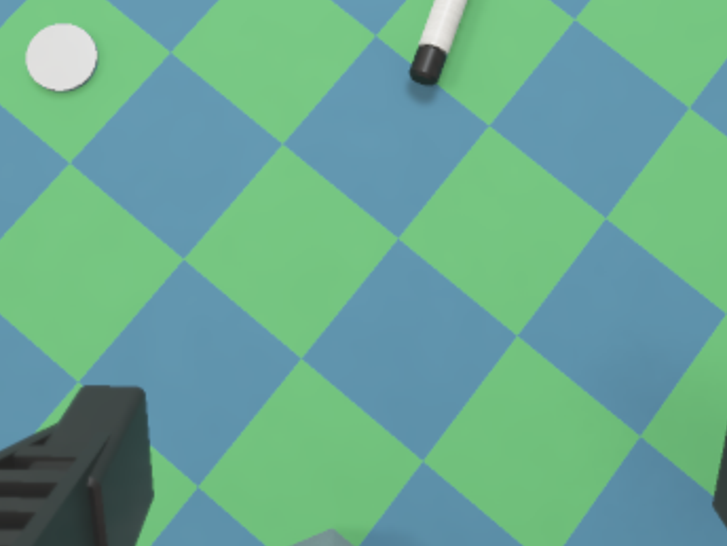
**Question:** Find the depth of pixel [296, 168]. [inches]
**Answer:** 7.8

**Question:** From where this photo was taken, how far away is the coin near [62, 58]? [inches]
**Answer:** 7.6

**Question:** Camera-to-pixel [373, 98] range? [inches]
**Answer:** 7.9

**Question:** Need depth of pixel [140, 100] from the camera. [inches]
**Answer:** 7.7

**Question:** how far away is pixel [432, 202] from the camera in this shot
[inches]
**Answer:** 7.9

